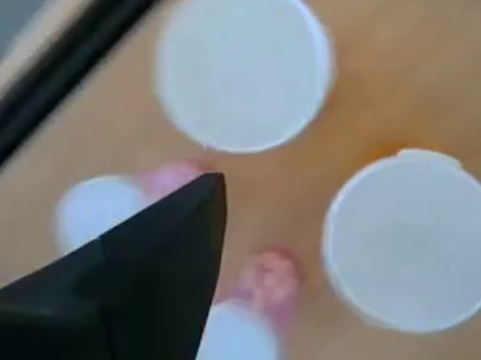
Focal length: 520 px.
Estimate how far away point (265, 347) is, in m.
0.140
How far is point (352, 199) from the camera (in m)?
0.133
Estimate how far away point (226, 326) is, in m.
0.141
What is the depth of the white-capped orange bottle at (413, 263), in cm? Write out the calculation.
True size ≈ 4.5 cm
Edge pixels: (392, 156), (427, 332)
Size in the image = √((427 − 392)² + (332 − 156)²) = 179 px
Depth = focal length × true size ÷ size in the image = 520 × 4.5 ÷ 179 = 13.1 cm
